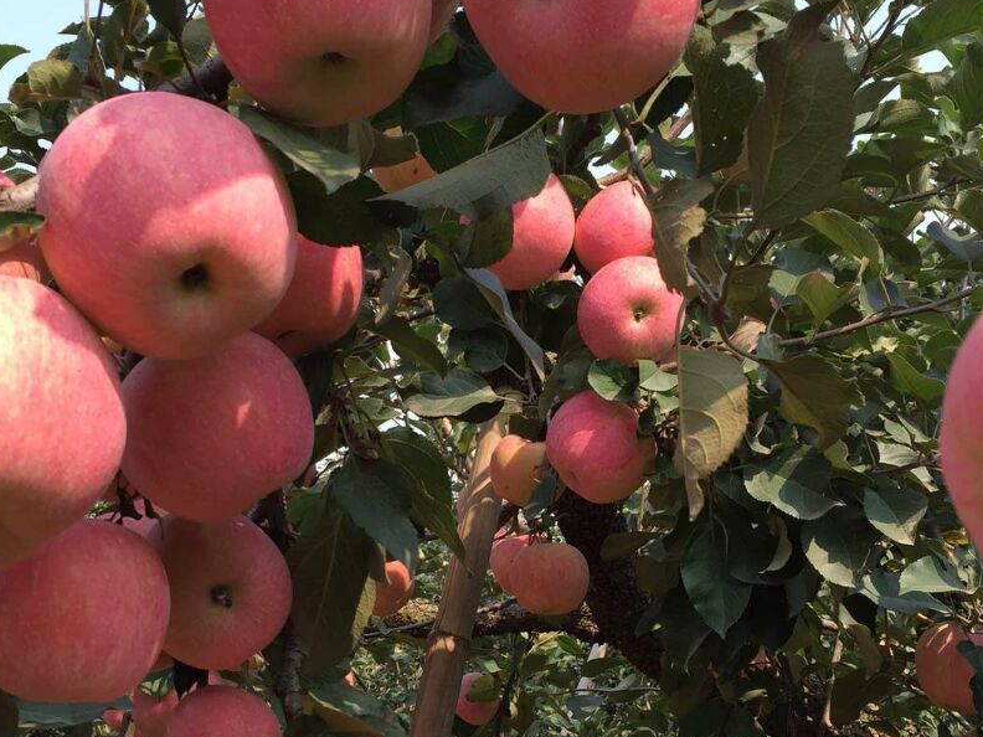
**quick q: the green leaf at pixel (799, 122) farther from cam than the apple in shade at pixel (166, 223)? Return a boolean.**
True

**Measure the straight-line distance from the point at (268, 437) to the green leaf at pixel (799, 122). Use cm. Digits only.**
21.8

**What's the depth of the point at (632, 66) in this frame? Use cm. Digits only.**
56.8

